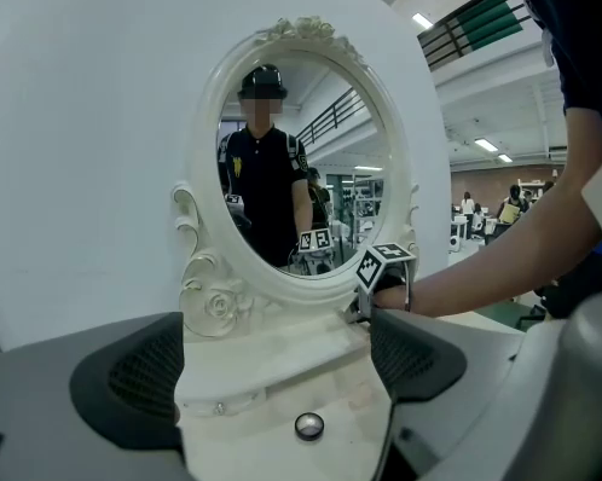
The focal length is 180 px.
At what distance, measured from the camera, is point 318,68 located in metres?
0.37

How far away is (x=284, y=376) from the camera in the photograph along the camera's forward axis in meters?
0.29

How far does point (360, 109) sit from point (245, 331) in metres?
0.66

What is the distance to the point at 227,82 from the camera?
0.27 m

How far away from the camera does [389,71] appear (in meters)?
0.45

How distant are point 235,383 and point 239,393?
19mm

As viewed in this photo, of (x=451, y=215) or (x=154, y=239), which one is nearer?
(x=154, y=239)

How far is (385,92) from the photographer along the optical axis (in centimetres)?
40.1

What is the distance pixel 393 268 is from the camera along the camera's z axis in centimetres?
29.9

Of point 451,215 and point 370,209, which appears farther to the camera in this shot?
point 451,215

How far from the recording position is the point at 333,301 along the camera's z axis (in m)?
0.44

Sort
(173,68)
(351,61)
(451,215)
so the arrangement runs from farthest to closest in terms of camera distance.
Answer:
(451,215), (351,61), (173,68)

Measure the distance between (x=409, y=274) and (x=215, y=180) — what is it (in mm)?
383

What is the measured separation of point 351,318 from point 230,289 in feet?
0.91

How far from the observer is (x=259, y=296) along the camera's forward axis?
373 mm

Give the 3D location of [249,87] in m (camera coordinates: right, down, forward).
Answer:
(-0.106, -0.336, 0.312)

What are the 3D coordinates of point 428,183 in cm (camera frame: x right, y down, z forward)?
(47.9, -20.4, 59.5)
